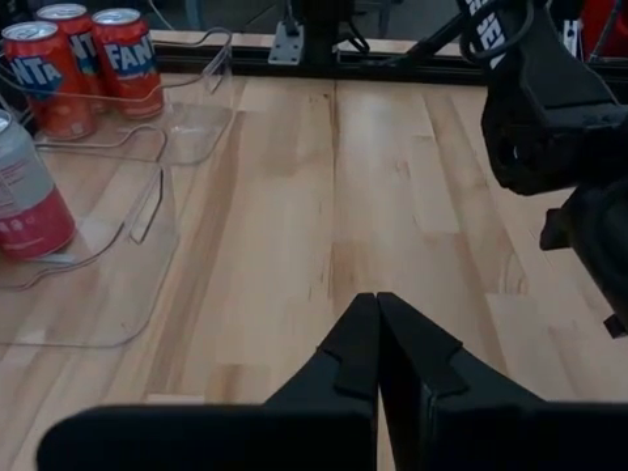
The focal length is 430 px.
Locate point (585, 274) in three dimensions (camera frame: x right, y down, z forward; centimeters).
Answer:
(26.6, 3.8, 40.1)

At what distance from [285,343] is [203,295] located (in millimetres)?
89

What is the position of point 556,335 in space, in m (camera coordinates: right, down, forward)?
(0.207, 0.085, 0.350)

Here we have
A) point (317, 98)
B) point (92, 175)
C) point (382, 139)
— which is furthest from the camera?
point (317, 98)

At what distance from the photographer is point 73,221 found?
1.395 feet

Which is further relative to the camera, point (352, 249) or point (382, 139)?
point (382, 139)

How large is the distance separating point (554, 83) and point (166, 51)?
654 mm

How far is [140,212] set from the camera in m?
0.454

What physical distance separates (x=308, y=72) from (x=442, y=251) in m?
0.415

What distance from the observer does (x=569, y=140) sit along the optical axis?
8.38 inches

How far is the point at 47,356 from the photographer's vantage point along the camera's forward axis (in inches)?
13.11

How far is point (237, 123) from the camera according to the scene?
0.589 meters

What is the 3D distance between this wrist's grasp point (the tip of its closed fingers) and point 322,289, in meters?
0.277

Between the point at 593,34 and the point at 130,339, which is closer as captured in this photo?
the point at 130,339

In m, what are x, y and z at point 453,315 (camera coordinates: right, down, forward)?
(0.122, 0.070, 0.364)

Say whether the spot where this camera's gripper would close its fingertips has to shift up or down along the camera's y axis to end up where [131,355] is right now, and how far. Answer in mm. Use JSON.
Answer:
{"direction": "down", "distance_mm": 73}

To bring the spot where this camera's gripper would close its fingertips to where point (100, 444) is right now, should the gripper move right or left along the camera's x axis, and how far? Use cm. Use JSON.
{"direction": "left", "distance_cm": 3.2}

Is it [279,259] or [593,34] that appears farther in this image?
[593,34]

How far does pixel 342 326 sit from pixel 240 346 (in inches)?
10.90

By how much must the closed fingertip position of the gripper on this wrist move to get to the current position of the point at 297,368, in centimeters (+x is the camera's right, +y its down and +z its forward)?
(-2.7, 8.3, 21.9)

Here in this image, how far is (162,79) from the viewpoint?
0.683 meters

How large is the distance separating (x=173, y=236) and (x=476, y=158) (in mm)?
382

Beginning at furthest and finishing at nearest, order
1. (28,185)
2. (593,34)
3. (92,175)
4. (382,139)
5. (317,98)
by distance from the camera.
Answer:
1. (593,34)
2. (317,98)
3. (382,139)
4. (92,175)
5. (28,185)

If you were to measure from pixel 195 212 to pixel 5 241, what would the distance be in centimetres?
16.6

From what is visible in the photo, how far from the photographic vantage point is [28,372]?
323 mm

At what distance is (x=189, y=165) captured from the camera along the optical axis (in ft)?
1.692

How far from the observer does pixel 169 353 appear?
336 millimetres
